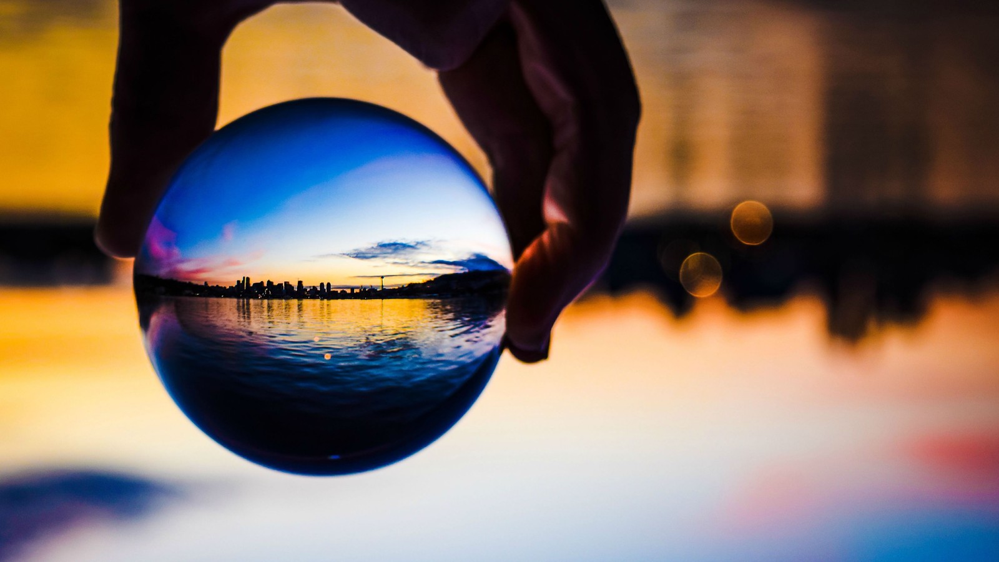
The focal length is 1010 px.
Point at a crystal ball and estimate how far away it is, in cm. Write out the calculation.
Location: (323, 287)
Opposite edges: (257, 461), (389, 110)
Size in the image = √((389 - 257)² + (461 - 110)²) = 375 px
True size ≈ 7.9 cm
Distance = focal length × true size / size in the image = 1010 × 7.9 / 375 = 21.3 cm
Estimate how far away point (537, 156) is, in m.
0.284
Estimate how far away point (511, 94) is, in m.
0.286
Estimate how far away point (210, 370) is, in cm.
21.7
